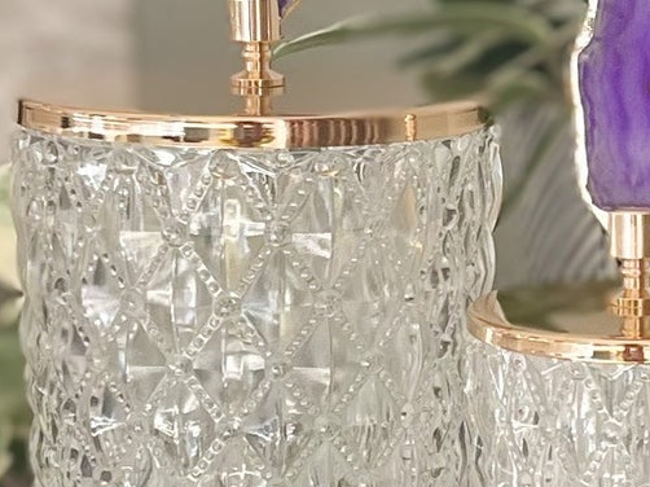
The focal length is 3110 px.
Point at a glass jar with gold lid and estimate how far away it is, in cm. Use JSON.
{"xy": [254, 334], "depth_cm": 58.2}
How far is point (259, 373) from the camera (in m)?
0.584
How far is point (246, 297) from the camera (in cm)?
58.0
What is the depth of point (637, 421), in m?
0.550
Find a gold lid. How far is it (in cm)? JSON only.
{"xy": [254, 127], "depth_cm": 56.8}
